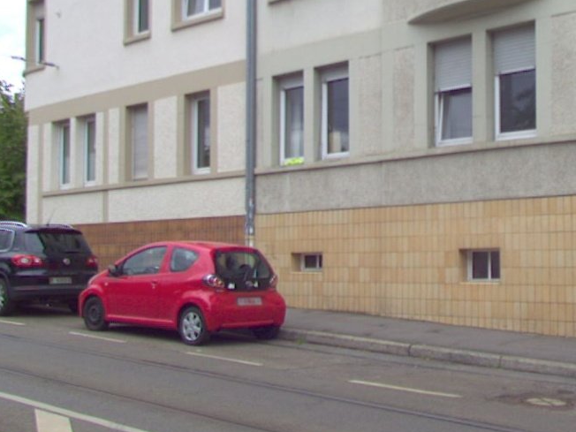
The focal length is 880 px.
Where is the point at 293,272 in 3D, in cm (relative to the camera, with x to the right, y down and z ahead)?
(14, 101, 1648)

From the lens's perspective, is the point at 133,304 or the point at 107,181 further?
the point at 107,181

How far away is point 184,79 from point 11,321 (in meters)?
6.01

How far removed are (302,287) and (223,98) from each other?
4365mm

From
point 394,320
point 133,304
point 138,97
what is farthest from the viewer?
point 138,97

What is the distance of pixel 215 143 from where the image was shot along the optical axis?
60.1 ft

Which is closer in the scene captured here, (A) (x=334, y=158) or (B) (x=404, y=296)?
(B) (x=404, y=296)

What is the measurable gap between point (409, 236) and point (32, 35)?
14.3m

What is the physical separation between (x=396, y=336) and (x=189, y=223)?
275 inches

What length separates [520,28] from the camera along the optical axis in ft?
43.2

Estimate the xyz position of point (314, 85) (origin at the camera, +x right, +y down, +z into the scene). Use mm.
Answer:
(504, -2348, 16274)

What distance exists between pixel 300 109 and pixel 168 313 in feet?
19.4

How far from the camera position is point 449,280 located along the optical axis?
1372 cm

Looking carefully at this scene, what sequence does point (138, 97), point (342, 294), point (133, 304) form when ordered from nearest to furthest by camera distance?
point (133, 304)
point (342, 294)
point (138, 97)

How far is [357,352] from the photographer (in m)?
12.4

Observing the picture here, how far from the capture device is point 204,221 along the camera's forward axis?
60.4 feet

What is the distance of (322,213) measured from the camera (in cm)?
1597

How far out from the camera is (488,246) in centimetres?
1318

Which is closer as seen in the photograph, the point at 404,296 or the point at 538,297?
the point at 538,297

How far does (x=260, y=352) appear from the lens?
12.6 meters

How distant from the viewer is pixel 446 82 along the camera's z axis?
14184 millimetres

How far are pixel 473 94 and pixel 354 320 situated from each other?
4226 mm

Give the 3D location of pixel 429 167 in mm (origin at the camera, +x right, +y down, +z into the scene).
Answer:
(2322, -766, 14115)
